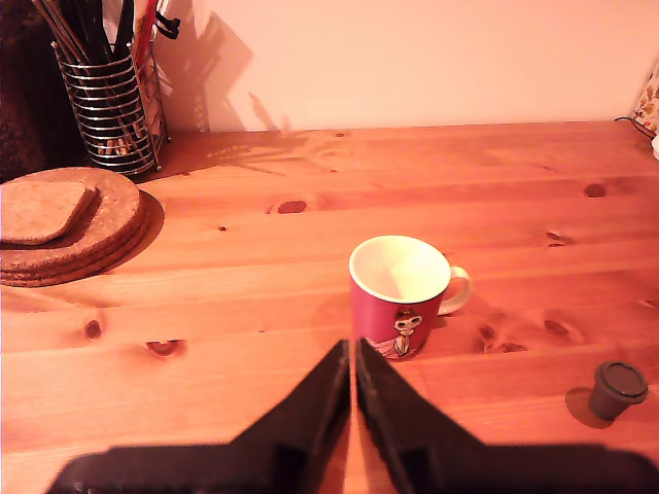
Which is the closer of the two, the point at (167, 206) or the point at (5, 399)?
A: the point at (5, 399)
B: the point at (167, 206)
A

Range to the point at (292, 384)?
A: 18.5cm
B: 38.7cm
B

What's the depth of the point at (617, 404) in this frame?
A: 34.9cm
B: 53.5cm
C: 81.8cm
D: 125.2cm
A

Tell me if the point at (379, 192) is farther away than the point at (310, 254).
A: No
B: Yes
B

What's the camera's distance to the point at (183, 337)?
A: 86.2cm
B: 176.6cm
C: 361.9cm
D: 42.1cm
D

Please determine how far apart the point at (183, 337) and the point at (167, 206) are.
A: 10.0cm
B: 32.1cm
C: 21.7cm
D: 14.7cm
C

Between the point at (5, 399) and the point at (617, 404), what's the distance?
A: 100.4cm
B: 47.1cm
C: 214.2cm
B

